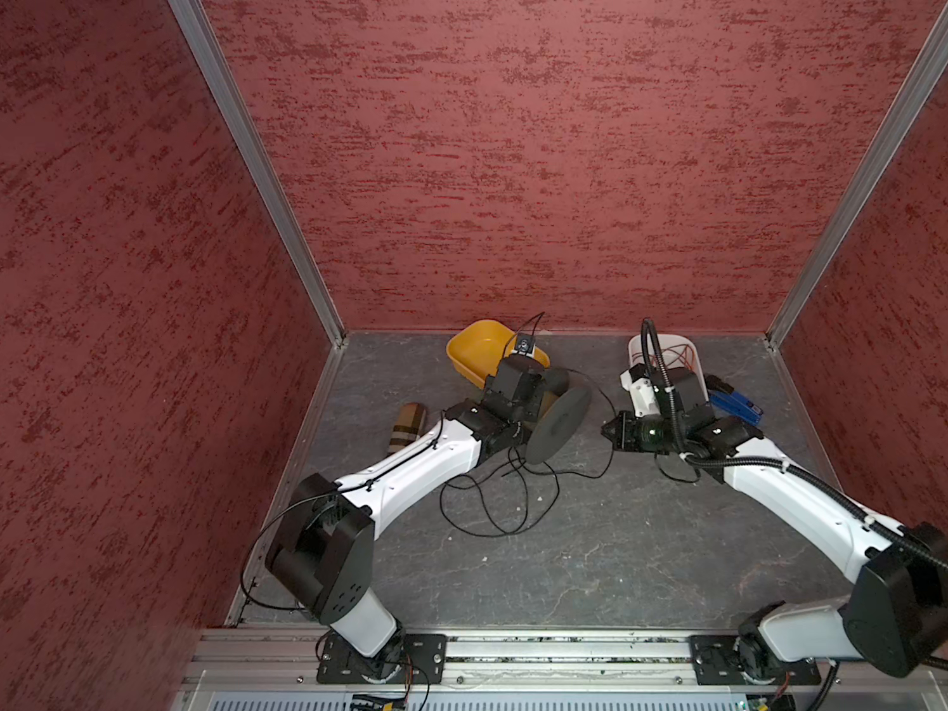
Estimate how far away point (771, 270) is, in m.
1.111
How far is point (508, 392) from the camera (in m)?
0.651
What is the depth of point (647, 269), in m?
1.099
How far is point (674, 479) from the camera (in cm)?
72.0
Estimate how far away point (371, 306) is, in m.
1.214
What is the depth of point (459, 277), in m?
1.129
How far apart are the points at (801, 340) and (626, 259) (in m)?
0.511
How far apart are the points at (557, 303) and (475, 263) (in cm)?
23.4
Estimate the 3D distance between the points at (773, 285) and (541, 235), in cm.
60.2
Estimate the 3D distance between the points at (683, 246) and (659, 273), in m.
0.086
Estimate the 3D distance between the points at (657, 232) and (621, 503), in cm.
59.4
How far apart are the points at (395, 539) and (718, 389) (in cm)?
76.8
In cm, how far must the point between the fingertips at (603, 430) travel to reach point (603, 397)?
5.9
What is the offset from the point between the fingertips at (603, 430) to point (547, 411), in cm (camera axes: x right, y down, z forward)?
-10.2, -3.4, 1.3
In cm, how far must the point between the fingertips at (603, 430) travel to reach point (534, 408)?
14.1
